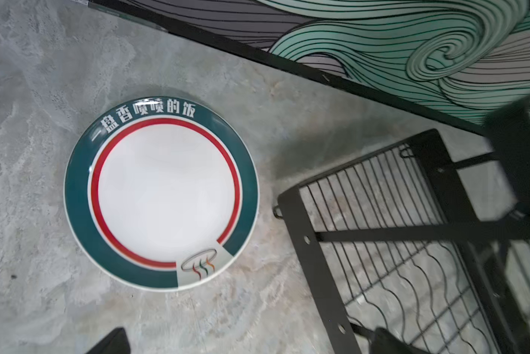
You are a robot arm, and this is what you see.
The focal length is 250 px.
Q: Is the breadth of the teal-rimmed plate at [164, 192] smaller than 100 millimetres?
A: No
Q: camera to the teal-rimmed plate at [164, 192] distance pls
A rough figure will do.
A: Roughly 0.29 metres.
